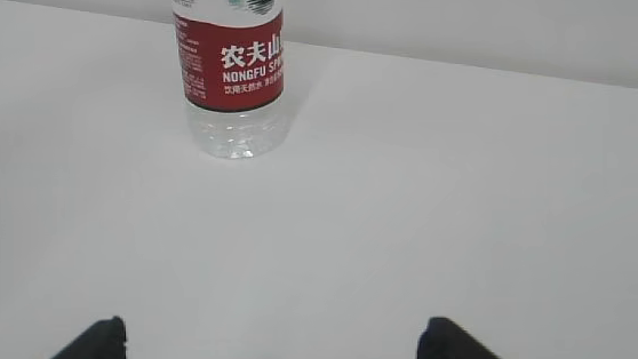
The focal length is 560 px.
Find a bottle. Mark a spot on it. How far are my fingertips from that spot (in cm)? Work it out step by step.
Where the fingertips would meet: pixel (269, 339), depth ≈ 12.1 cm
Bottle: pixel (228, 8), depth ≈ 29.3 cm
Forward = object depth - fingertip depth = 29.3 - 12.1 = 17.2 cm
Right of the fingertips ≈ -2.3 cm
Down from the fingertips ≈ -13.6 cm
Straight-line distance = √(forward² + right² + down²) = √(17.2² + (-2.3)² + (-13.6)²) = 22.0 cm
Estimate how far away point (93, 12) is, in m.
0.572
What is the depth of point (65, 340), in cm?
24.8
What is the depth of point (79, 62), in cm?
46.3
